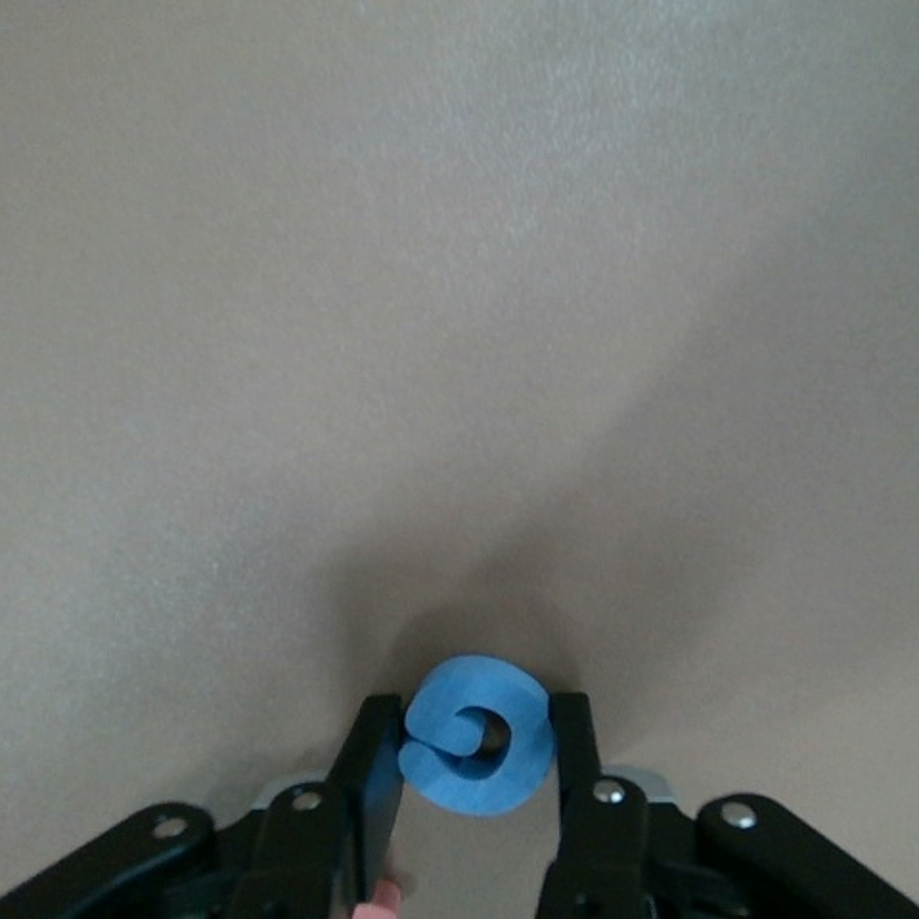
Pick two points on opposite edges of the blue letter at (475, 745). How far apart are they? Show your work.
Actual size ≈ 3.0 cm
Edge pixels: (454, 810), (504, 661)
Size in pixels = sqrt((504 - 454)^2 + (810 - 661)^2) = 157 px
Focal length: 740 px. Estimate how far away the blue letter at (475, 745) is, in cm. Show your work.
Distance = focal length * actual size / size in pixels = 740 * 3.0 / 157 = 14.1 cm
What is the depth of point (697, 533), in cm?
15.3
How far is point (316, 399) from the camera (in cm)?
14.7
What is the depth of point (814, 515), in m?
0.153
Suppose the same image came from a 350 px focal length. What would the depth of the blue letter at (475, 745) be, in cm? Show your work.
Distance = focal length * actual size / size in pixels = 350 * 3.0 / 157 = 6.7 cm
